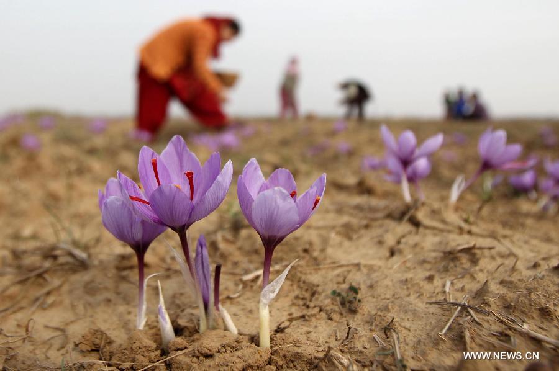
(1) Does the flower cluster located at <191, 204> lie farther from the camera than the white flower stem located at <141, 293>?
A) No
B) Yes
Solution: A) No
(2) does the surface at <102, 312> sit closer to the lens than the purple saffron flower located at <128, 231> does
A) Yes
B) No
Solution: B) No
(3) Find the depth of the surface at <553, 285>.
A) 20.1 cm
B) 30.9 cm
Solution: B) 30.9 cm
(4) Which is the far one, the surface at <72, 254> or the surface at <415, 305>?
A) the surface at <415, 305>
B) the surface at <72, 254>
Solution: B) the surface at <72, 254>
(5) Please compute the straight-line distance between the white flower stem located at <141, 293> and the flower cluster located at <191, 204>.
A) 19.3 cm
B) 12.4 cm
C) 30.2 cm
D) 8.0 cm
Solution: D) 8.0 cm
